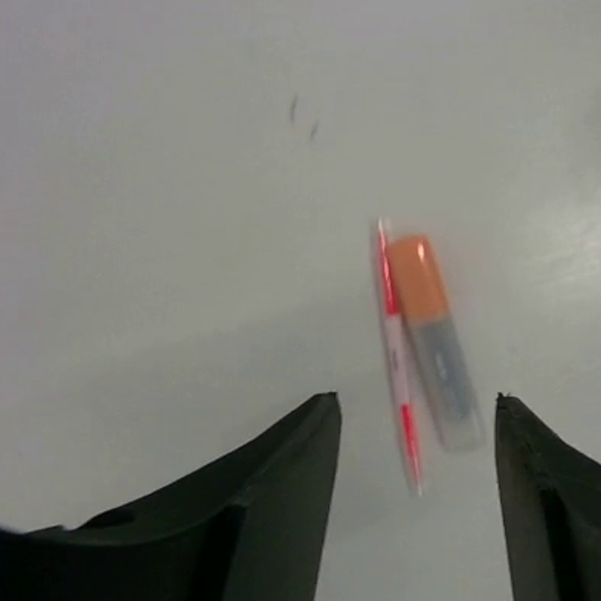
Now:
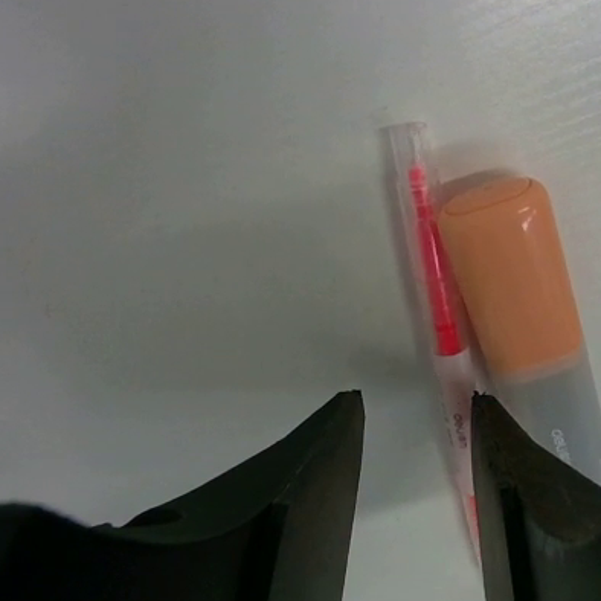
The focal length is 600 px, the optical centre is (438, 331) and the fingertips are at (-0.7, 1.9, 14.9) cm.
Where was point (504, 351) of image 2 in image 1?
[410, 308]
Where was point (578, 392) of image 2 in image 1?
[447, 334]
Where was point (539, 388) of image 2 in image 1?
[426, 330]
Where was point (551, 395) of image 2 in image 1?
[433, 335]
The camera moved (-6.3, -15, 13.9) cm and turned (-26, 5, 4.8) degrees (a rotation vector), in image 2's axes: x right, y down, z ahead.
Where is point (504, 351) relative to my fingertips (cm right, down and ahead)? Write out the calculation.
In image 1: (410, 308)
Lens distortion: small
Corrected for the turn = (410, 308) rotated by (26, -5, -4.8) degrees = (334, 13)
Parallax in y = 13 − 351 = -338 px
Pixels from centre = 13 − 331 = -318 px
Depth = (focal length × move down − pixels from centre × move ahead) / parallax = (600 × (-15) − (-318) × 13.9) / (-338) = (-9000 − (-4420.2)) / (-338) = -4579.8 / (-338) = 13.5 cm
Right of the camera = (x − centre x) × depth / focal length = (504 − 438) × 13.5 / 600 = 1.5 cm
Down from the camera = (y − centre y) × depth / focal length = (351 − 331) × 13.5 / 600 = 0.5 cm
Offset = (right, down, depth) − fingertips = (1.5, 0.5, 13.5) − (-0.7, 1.9, 14.9) = (2.2, -1.4, -1.4) cm
Between the fingers? no
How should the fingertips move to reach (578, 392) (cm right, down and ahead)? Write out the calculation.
In image 1: (447, 334)
Lens distortion: small
Corrected for the turn = (447, 334) rotated by (26, -5, -4.8) degrees = (380, 43)
Parallax in y = 43 − 392 = -349 px
Pixels from centre = 43 − 331 = -288 px
Depth = (focal length × move down − pixels from centre × move ahead) / parallax = (600 × (-15) − (-288) × 13.9) / (-349) = (-9000 − (-4003.2)) / (-349) = -4996.8 / (-349) = 14.3 cm
Right of the camera = (x − centre x) × depth / focal length = (578 − 438) × 14.3 / 600 = 3.3 cm
Down from the camera = (y − centre y) × depth / focal length = (392 − 331) × 14.3 / 600 = 1.5 cm
Offset = (right, down, depth) − fingertips = (3.3, 1.5, 14.3) − (-0.7, 1.9, 14.9) = (4.0, -0.4, -0.6) cm
Between the fingers? maybe
